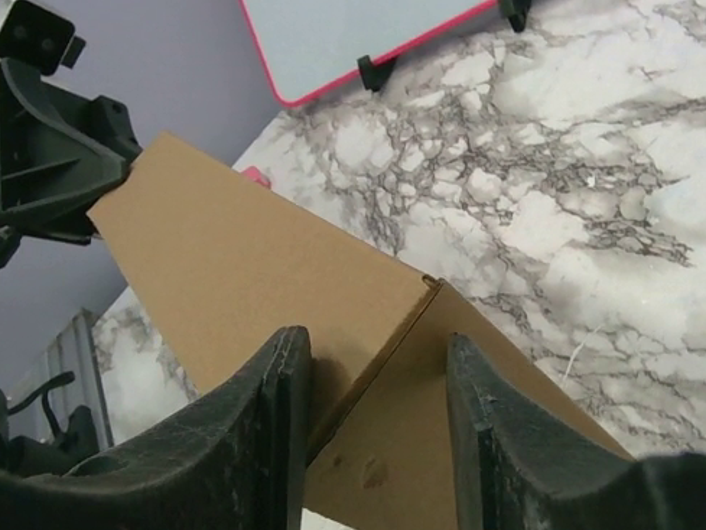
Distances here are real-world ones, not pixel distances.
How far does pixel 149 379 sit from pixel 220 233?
0.41m

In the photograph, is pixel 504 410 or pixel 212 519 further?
pixel 504 410

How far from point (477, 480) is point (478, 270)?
314mm

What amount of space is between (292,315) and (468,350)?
0.193ft

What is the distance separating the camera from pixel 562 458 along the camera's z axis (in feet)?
0.24

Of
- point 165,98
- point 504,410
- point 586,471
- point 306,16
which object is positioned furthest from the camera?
point 165,98

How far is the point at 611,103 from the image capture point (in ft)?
1.29

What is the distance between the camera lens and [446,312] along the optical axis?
0.15 meters

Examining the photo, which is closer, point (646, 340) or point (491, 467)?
point (491, 467)

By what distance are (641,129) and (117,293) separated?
2.175 ft

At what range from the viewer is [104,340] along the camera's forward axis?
2.347 ft

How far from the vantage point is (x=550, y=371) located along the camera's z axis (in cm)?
31.7

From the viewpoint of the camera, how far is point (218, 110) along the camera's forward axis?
2.539 ft

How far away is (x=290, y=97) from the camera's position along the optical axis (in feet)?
2.21

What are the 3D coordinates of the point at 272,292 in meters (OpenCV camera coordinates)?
(-0.023, 0.008, 0.181)

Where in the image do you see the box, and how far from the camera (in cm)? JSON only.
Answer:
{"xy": [221, 256], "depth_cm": 21.3}

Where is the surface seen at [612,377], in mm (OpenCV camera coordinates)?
(126, 54, 293)

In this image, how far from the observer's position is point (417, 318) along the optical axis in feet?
0.47
